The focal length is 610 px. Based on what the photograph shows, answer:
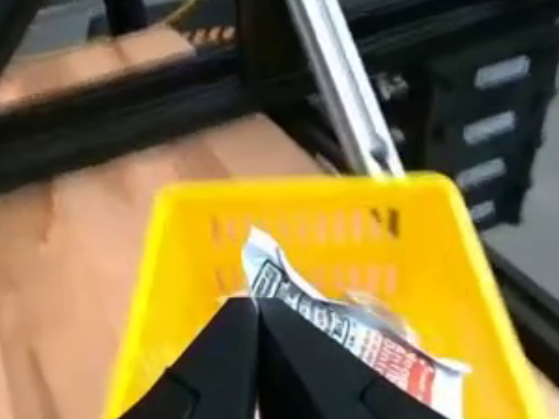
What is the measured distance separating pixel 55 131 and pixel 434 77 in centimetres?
25.6

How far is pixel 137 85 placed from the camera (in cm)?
39.3

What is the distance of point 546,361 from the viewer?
0.243 metres

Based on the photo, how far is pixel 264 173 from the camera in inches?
13.52

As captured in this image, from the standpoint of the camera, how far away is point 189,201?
234 millimetres

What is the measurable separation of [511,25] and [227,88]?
0.702 ft

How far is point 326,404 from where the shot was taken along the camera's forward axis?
68 mm

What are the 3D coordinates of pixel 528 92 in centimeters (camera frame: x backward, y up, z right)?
(-48.1, 8.7, 18.4)

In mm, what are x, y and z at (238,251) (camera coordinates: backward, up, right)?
(-247, -17, -17)

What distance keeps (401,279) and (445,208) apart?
3.9cm

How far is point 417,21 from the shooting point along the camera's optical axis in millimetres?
445

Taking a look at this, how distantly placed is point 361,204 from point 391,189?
0.012 metres

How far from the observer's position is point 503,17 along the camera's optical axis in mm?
450

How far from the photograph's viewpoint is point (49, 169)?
34.1cm

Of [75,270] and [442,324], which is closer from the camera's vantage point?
[442,324]

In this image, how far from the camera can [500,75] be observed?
457 millimetres

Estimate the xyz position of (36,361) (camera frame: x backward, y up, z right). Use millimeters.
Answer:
(-244, -64, -103)

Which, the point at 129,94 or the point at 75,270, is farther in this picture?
the point at 129,94

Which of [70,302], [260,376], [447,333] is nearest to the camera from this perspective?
[260,376]

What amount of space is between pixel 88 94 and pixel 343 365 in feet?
1.141

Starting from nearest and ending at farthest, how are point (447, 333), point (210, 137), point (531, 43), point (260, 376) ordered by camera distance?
point (260, 376)
point (447, 333)
point (210, 137)
point (531, 43)

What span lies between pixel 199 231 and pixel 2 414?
0.348 ft

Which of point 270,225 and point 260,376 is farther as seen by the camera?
point 270,225
